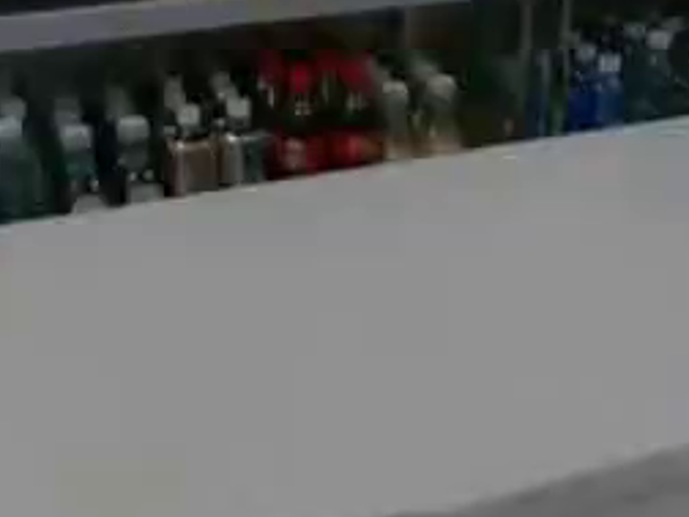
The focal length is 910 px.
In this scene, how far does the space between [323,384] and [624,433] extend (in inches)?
3.75

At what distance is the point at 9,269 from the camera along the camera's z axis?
373 millimetres

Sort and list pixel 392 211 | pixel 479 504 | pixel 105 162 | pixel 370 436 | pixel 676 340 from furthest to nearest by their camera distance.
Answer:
pixel 105 162
pixel 392 211
pixel 676 340
pixel 370 436
pixel 479 504

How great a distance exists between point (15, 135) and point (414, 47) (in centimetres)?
61.7

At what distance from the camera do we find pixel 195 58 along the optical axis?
4.490 feet

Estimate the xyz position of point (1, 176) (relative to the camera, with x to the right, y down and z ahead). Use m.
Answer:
(-0.434, -0.102, 1.139)

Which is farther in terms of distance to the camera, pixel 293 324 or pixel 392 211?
pixel 392 211

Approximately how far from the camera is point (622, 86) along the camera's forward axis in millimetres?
1395

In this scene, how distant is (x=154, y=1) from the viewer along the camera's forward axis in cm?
109.8

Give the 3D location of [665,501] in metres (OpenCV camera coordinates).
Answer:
(0.088, 0.067, 0.244)

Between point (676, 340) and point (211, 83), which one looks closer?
point (676, 340)

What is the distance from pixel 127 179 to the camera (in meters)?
1.20

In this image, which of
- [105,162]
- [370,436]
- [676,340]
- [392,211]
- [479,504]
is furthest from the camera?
[105,162]

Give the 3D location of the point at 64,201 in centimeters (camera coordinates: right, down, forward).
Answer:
(-37.0, -7.4, 118.9)

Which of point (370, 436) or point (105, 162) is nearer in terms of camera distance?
point (370, 436)

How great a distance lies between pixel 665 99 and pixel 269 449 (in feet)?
4.23

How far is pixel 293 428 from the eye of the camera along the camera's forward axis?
275 mm

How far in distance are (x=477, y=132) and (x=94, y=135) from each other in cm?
53.9

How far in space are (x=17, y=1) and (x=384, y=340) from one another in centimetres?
89.6

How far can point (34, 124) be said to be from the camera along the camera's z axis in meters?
1.19

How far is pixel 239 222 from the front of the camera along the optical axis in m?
0.40

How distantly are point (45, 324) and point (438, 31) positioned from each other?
1142mm

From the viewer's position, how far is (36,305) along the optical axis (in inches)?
13.59
